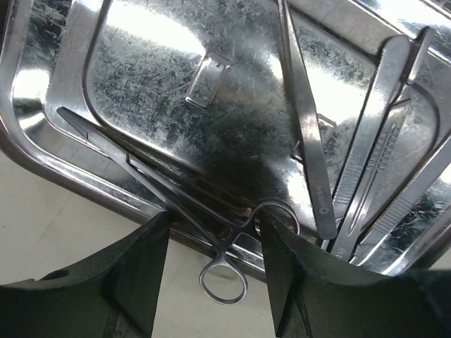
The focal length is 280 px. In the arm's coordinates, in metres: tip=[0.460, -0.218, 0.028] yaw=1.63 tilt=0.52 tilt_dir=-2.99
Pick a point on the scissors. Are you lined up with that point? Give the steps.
Scissors: pixel (171, 195)
Where the gripper would land: (215, 213)
Offset right in the image ≈ -0.023 m
Offset up in the image ≈ 0.010 m
Image right, in the arm's axes = (cos(yaw), sin(yaw)) = (cos(1.63), sin(1.63)) = (-0.059, 0.998)
Image up, in the arm's axes = (-sin(yaw), cos(yaw)) = (-0.998, -0.059)
Move = offset right × image right + offset up × image up = -0.023 × (-0.059, 0.998) + 0.010 × (-0.998, -0.059) = (-0.009, -0.024) m
Target = tip + move = (0.460, -0.218) + (-0.009, -0.024) = (0.451, -0.242) m
Distance to move = √((-0.009)² + (-0.024)²) = 0.026 m
Lined up (within 0.02 m)? 0.026 ≥ 0.02, so no
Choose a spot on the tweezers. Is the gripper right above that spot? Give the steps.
Tweezers: pixel (298, 89)
Where the gripper would land: (215, 213)
Offset right in the image ≈ 0.040 m
Offset up in the image ≈ 0.066 m
Image right, in the arm's axes = (cos(yaw), sin(yaw)) = (cos(1.63), sin(1.63)) = (-0.059, 0.998)
Image up, in the arm's axes = (-sin(yaw), cos(yaw)) = (-0.998, -0.059)
Move = offset right × image right + offset up × image up = 0.040 × (-0.059, 0.998) + 0.066 × (-0.998, -0.059) = (-0.068, 0.036) m
Target = tip + move = (0.460, -0.218) + (-0.068, 0.036) = (0.392, -0.182) m
Distance to move = √((-0.068)² + 0.036²) = 0.077 m
Lined up (within 0.02 m)? 0.077 ≥ 0.02, so no
